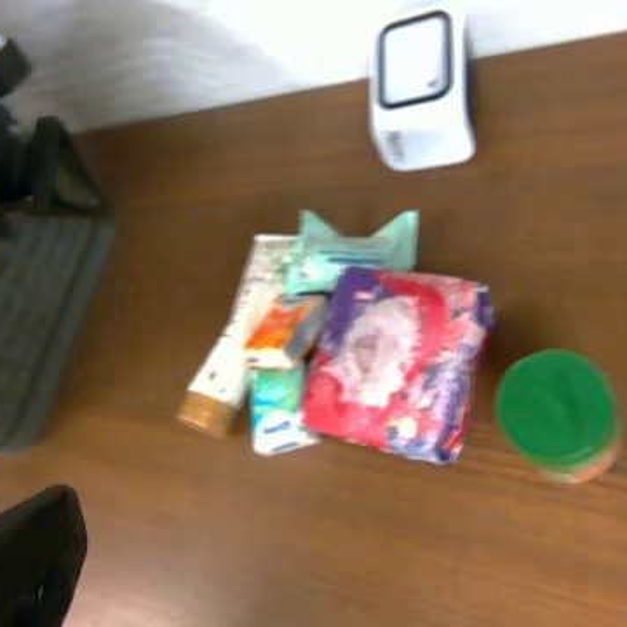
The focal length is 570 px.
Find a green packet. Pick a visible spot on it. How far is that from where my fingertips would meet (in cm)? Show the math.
Where the fingertips would meet: pixel (359, 519), depth: about 9.5 cm
Green packet: pixel (324, 253), depth: about 50.9 cm
Forward = object depth - fingertip depth = 50.9 - 9.5 = 41.4 cm
Right of the fingertips: about -3.2 cm
Down from the fingertips: about -8.7 cm
Total distance = sqrt(forward^2 + right^2 + down^2) = sqrt(41.4^2 + (-3.2)^2 + (-8.7)^2) = 42.4 cm
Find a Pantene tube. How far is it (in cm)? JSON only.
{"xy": [216, 391], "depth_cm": 49.8}
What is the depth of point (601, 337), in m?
0.417
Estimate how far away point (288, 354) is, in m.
0.477
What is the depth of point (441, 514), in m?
0.413
